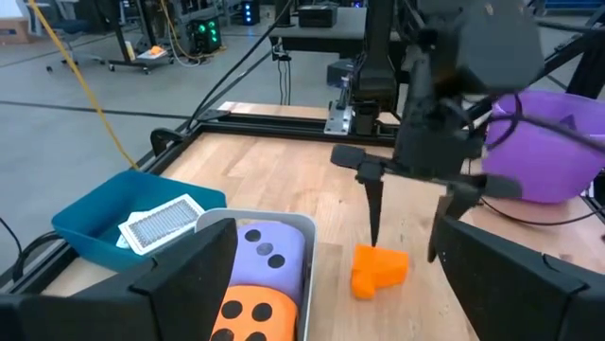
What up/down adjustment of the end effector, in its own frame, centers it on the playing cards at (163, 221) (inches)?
You'd move 5.0 in down.
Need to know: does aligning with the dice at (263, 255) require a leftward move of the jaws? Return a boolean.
true
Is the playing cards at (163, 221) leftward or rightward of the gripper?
The playing cards at (163, 221)? left.
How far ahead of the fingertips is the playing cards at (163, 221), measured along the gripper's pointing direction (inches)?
Around 9.3 in forward.
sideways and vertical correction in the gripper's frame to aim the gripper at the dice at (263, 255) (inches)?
It's 2.0 in left and 4.8 in down in the gripper's frame.
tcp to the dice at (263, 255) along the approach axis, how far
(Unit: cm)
Close to 15.8 cm.
